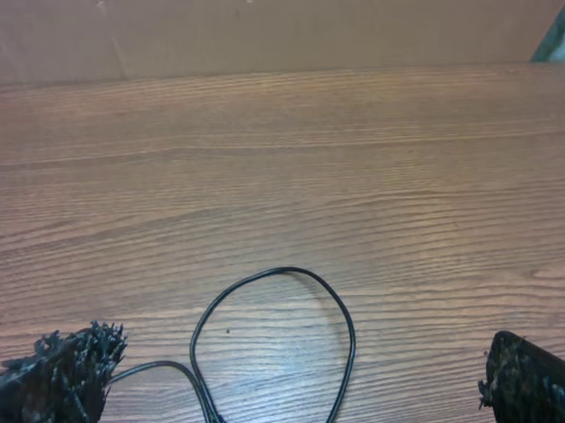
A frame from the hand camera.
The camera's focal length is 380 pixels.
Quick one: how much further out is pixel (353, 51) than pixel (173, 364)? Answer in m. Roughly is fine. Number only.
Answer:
0.23
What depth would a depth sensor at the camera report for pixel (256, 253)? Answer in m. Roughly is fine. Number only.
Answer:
0.42
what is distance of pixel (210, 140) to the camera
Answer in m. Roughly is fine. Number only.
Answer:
0.52
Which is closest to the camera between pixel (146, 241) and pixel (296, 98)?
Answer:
pixel (146, 241)
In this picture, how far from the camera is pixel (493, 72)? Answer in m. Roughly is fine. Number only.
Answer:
0.61
